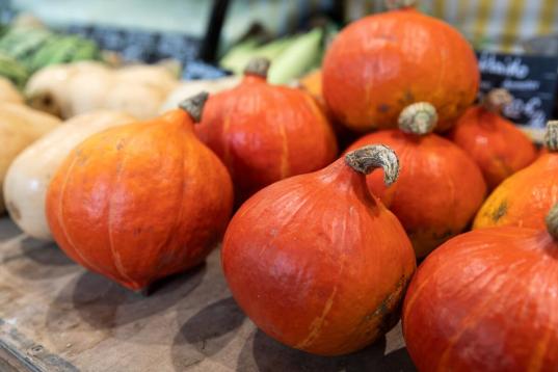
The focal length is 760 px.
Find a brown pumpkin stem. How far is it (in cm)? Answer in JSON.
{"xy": [375, 161], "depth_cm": 60.7}
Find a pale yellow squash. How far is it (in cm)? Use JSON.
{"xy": [46, 165], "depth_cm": 85.0}
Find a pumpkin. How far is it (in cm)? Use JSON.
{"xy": [321, 257], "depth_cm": 59.7}
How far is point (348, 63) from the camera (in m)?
0.766
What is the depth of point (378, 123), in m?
0.775
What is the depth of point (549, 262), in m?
0.548
